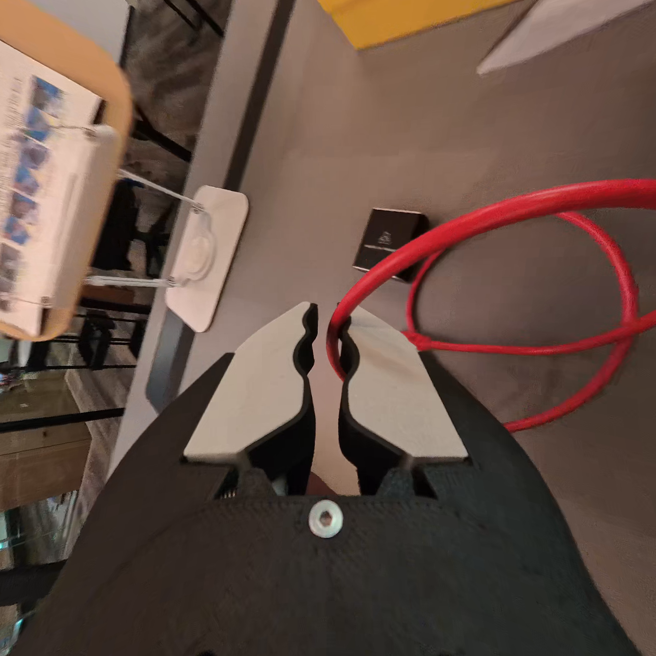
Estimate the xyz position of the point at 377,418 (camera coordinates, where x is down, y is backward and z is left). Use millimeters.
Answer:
(23, -72, -13)

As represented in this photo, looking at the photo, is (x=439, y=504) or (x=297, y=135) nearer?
(x=439, y=504)

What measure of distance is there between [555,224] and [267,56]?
47.3cm

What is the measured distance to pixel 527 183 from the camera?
0.20m

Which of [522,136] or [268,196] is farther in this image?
[268,196]

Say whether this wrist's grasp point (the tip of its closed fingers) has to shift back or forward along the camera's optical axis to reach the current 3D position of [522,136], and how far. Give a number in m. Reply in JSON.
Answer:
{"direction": "forward", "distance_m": 0.067}

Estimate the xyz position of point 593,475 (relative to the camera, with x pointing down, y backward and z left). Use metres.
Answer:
(0.091, -0.170, -0.165)

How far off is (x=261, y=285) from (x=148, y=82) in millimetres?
3798

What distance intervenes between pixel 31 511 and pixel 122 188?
4.88 m

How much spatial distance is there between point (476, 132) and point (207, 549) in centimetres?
30.7

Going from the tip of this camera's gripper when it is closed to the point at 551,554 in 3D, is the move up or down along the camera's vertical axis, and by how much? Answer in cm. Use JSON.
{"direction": "down", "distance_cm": 5.0}

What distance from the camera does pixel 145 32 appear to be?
2.94 meters

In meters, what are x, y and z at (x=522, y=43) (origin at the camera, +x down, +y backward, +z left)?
(-0.116, -0.112, -0.080)

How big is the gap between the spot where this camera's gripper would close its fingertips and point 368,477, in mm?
188

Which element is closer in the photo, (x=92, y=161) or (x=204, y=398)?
(x=204, y=398)

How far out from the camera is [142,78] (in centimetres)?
287.1

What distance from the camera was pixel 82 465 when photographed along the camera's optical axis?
2.68 m

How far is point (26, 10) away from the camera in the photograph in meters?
0.26

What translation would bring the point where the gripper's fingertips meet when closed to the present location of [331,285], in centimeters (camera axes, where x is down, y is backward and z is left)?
(-3.6, -16.1, -0.3)

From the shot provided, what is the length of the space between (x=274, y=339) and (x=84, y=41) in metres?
0.39

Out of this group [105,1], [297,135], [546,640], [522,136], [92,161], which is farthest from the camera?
[105,1]

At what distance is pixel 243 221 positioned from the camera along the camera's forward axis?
1.320 ft

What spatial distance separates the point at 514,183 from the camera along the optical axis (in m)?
0.21

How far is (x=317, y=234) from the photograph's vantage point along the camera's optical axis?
321 mm

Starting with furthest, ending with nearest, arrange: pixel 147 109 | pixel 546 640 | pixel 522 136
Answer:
pixel 147 109 > pixel 522 136 > pixel 546 640

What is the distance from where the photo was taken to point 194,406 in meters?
0.07

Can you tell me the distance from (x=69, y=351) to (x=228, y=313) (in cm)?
440.9
